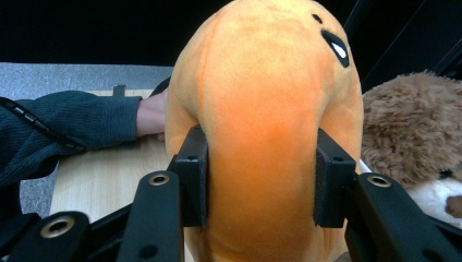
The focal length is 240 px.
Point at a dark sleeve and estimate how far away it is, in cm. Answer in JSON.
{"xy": [60, 128], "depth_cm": 30.6}
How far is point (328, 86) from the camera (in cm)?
8.7
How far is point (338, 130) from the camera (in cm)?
10.1
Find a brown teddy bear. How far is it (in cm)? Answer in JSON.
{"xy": [409, 142], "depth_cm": 17.9}
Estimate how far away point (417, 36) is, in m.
1.101
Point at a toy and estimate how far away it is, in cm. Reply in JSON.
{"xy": [262, 115], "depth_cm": 7.9}
